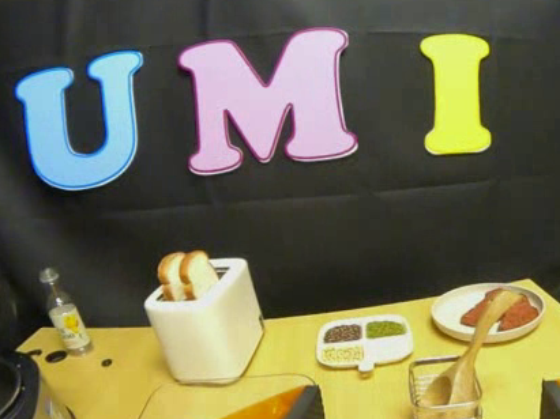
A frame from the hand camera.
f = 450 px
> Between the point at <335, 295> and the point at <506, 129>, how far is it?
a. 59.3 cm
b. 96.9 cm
a
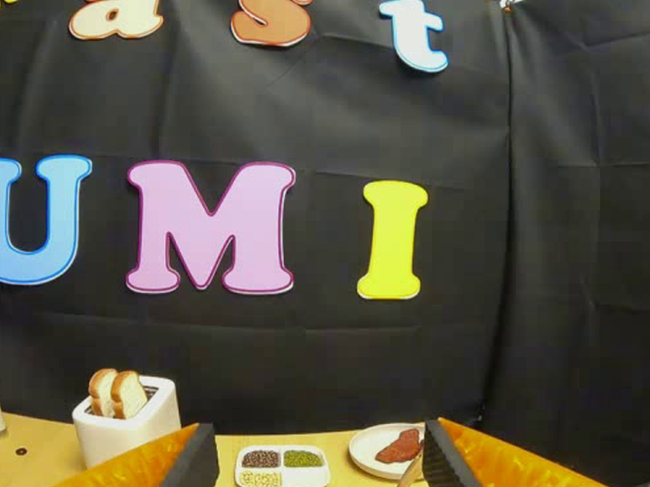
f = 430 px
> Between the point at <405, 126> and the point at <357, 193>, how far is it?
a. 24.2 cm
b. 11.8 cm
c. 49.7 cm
a
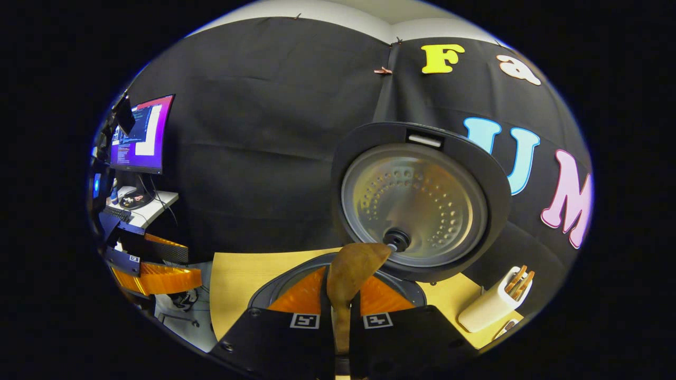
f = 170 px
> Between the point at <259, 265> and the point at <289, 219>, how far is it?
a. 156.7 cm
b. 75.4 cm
b
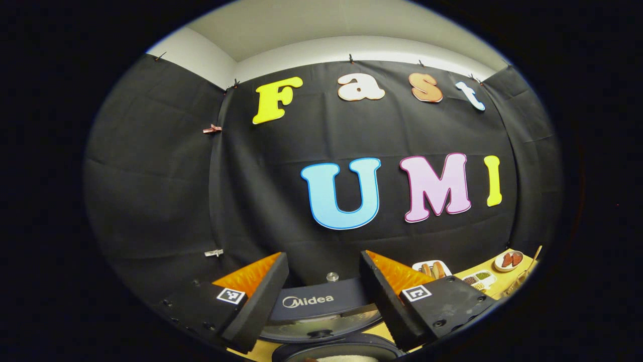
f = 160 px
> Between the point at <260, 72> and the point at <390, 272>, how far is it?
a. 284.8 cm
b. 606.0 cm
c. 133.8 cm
c
